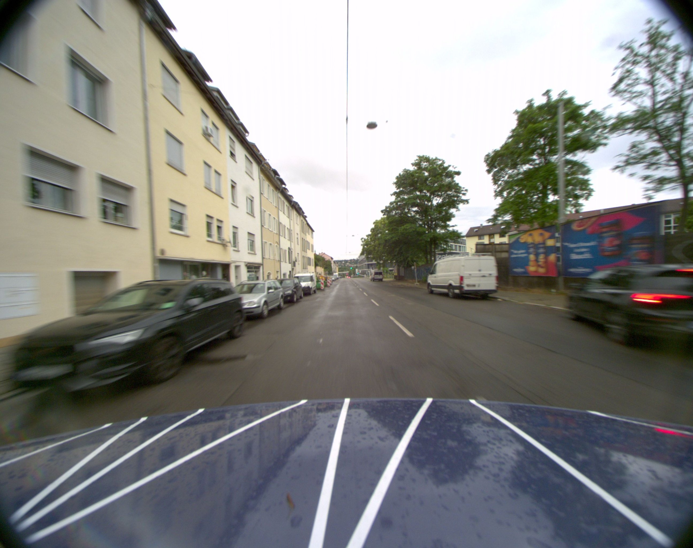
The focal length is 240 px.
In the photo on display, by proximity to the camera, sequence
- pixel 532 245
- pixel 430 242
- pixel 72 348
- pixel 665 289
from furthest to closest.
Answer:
pixel 430 242, pixel 532 245, pixel 665 289, pixel 72 348

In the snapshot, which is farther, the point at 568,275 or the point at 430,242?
the point at 430,242

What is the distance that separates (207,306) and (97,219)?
5756 mm

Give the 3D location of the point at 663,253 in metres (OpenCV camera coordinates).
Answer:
(10.39, -0.77, 8.00)

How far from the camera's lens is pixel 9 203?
557 centimetres

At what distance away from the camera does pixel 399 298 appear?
17554 mm

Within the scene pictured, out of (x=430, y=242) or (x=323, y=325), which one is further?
(x=430, y=242)

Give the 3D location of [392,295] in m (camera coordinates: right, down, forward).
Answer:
(3.75, 1.58, 20.47)

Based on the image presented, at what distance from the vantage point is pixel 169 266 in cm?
1078

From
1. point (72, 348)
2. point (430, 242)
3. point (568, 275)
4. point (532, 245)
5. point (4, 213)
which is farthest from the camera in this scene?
point (430, 242)

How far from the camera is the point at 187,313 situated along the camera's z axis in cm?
441

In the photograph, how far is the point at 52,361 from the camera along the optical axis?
119 inches

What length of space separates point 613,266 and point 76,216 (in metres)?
18.4

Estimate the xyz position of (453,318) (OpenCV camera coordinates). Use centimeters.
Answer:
(394, 155, 907)

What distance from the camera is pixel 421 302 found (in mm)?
14271

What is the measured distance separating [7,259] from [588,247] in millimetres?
18658

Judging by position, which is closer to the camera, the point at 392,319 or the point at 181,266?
the point at 392,319

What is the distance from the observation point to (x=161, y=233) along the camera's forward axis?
10.4 meters

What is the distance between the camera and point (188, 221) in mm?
12237

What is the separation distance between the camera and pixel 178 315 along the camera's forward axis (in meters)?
4.39

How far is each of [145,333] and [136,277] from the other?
7152 millimetres

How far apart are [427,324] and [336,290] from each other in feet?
57.6

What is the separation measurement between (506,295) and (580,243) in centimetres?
540
